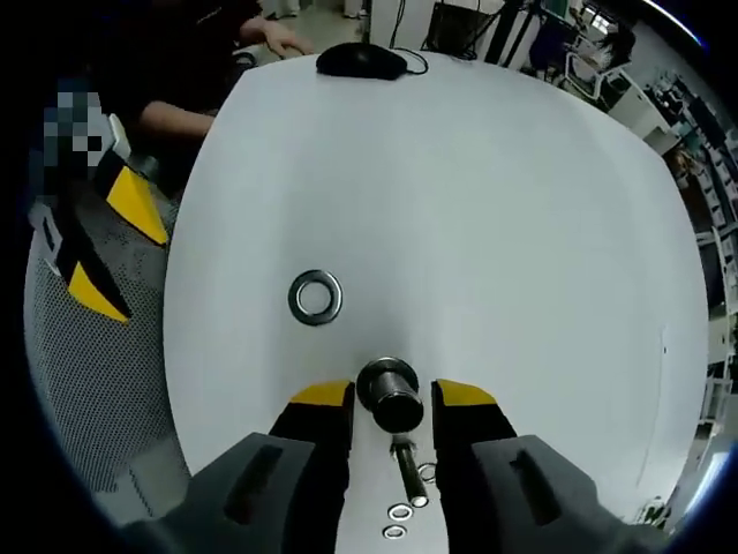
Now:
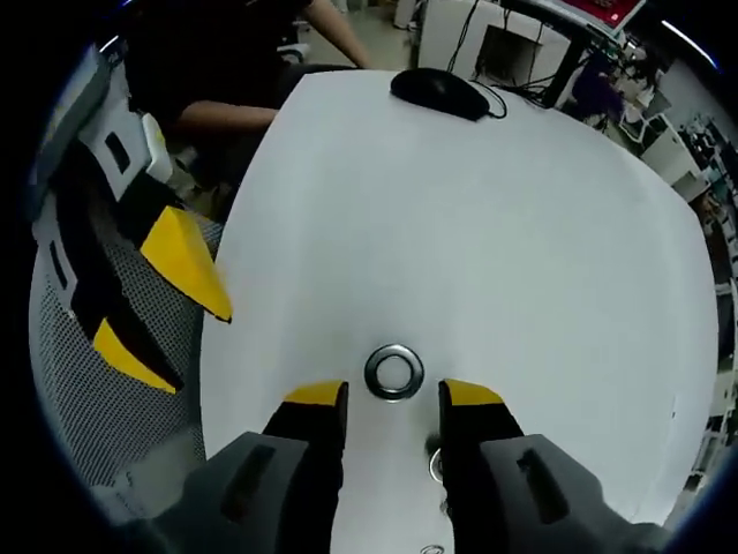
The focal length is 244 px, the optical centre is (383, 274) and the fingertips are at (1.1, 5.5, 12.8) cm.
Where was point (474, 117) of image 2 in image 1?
[393, 76]
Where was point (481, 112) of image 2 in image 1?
[400, 71]
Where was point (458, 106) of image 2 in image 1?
[379, 71]
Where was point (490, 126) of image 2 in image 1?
[413, 84]
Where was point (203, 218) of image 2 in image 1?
[157, 191]
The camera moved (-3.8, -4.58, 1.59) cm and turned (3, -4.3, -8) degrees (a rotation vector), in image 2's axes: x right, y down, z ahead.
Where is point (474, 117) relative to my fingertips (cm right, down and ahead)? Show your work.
Match in image 1: (393, 76)
Lens distortion: too large to triangulate
Depth by eye: about 20.9 cm
Right of the camera: about 9.8 cm
Down from the camera: about -17.0 cm
From the fingertips = (right, down, depth) - fingertips = (9.8, -17.0, 20.9) - (1.1, 5.5, 12.8) = (8.7, -22.5, 8.1) cm
Between the fingers? no
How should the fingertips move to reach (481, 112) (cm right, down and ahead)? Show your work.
Match in image 1: (400, 71)
Lens distortion: too large to triangulate
Depth by eye: about 20.5 cm
Right of the camera: about 10.6 cm
Down from the camera: about -17.6 cm
From the fingertips = (right, down, depth) - fingertips = (10.6, -17.6, 20.5) - (1.1, 5.5, 12.8) = (9.5, -23.1, 7.7) cm
Between the fingers? no
